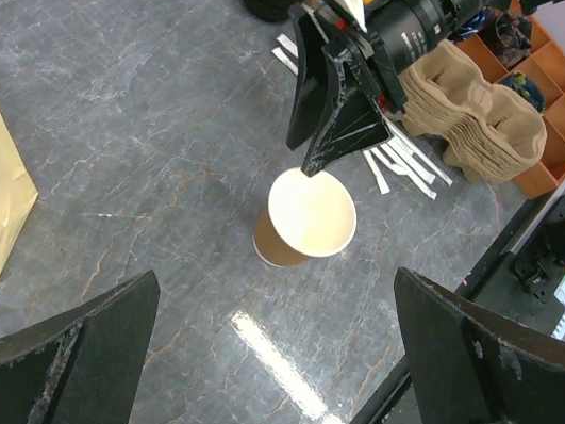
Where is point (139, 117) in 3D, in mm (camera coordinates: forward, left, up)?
(459, 156, 103)

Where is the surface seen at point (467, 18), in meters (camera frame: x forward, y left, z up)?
(0.309, -0.135, 0.141)

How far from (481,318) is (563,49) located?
0.85m

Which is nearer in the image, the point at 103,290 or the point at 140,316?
the point at 140,316

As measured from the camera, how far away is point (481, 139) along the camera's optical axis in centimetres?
52.0

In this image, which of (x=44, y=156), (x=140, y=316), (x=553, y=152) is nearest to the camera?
(x=140, y=316)

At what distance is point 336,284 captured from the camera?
1.538 ft

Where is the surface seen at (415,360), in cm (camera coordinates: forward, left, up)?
(12.6, -4.1, -4.5)

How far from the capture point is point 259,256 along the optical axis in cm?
44.8

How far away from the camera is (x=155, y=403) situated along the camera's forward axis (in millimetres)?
363

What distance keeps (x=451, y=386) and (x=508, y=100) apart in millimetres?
557

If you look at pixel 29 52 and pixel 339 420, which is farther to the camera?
pixel 29 52

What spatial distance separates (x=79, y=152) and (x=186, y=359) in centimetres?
23.2

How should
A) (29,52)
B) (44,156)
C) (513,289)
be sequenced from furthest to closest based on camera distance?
(513,289) > (29,52) > (44,156)

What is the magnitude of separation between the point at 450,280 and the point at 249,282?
0.27 meters

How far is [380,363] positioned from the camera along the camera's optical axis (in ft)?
1.48

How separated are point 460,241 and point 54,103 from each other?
51.3 centimetres

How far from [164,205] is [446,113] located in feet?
1.15

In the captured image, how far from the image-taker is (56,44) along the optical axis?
0.46m

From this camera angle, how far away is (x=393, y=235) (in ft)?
1.71

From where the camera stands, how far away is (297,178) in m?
0.39

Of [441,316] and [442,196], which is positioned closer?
[441,316]

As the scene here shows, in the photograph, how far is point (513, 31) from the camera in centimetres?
65.7
